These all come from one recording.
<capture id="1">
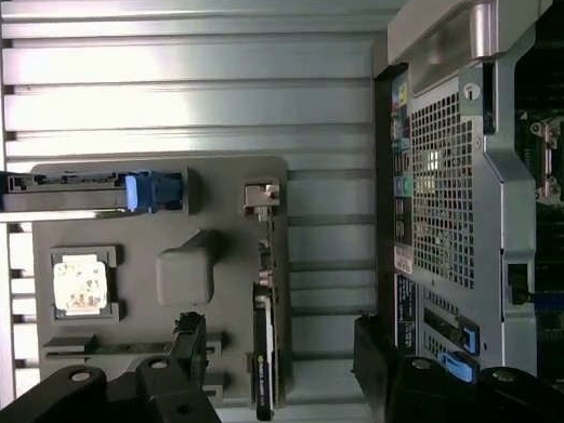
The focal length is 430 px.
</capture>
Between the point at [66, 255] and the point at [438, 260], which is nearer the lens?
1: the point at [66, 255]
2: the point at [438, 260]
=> 2: the point at [438, 260]
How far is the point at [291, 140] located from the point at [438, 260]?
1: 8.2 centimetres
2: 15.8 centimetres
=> 2: 15.8 centimetres
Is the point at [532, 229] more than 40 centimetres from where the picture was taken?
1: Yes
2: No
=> 2: No
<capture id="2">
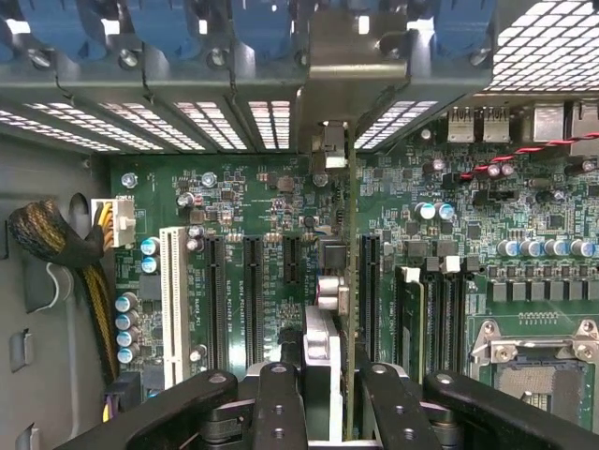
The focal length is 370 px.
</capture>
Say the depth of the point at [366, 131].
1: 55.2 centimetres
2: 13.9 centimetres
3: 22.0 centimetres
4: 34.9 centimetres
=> 2: 13.9 centimetres
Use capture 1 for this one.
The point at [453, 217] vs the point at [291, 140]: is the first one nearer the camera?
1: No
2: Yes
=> 2: Yes
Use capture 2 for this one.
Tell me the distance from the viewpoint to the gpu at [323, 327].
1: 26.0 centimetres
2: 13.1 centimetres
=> 2: 13.1 centimetres
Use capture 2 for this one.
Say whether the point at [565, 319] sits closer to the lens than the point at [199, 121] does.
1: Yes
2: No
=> 2: No
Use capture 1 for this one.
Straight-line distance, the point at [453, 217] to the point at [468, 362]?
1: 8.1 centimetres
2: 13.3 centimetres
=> 1: 8.1 centimetres
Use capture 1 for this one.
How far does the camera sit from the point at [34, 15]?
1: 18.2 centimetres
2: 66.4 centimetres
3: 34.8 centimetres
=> 3: 34.8 centimetres
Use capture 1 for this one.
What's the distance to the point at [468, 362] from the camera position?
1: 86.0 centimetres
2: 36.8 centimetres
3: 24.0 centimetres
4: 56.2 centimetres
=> 3: 24.0 centimetres
